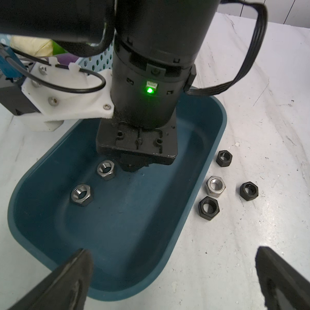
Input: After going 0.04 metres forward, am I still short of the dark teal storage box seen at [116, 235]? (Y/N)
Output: Y
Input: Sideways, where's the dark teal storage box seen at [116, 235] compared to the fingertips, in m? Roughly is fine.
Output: 0.06 to the left
